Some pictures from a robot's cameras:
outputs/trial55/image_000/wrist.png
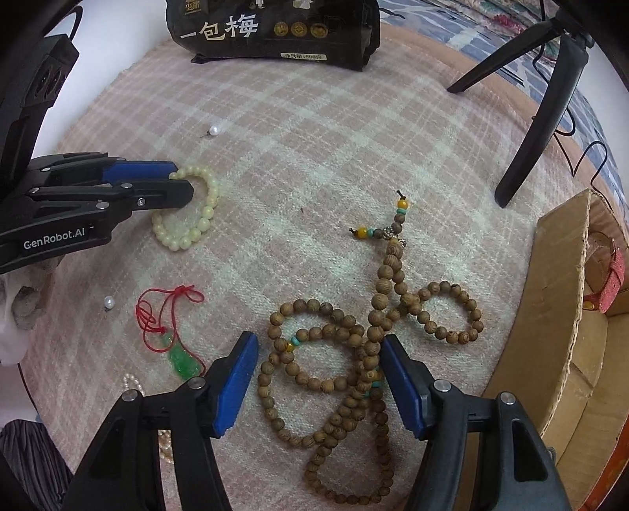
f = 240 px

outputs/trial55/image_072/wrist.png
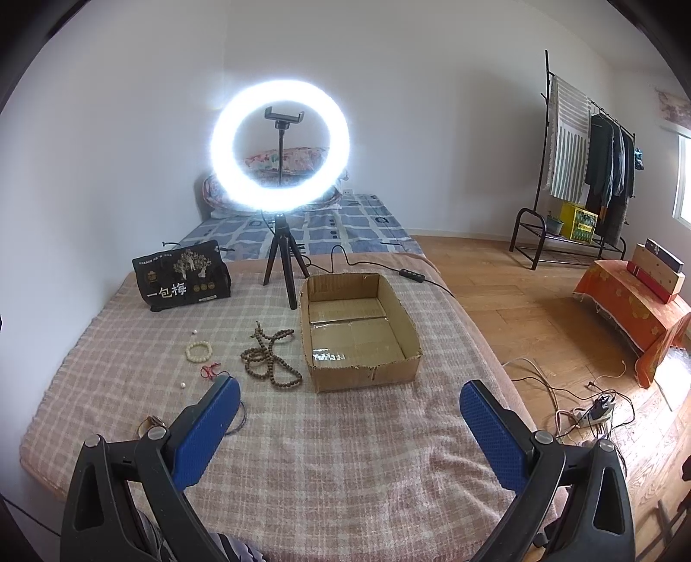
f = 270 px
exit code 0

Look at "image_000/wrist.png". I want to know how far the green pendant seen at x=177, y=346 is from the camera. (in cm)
Close to 11.4 cm.

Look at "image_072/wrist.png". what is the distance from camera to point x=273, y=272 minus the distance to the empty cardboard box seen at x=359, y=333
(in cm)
21.3 cm.

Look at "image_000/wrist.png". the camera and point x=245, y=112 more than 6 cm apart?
Yes.

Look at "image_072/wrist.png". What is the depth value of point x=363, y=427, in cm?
33.3 cm, roughly.

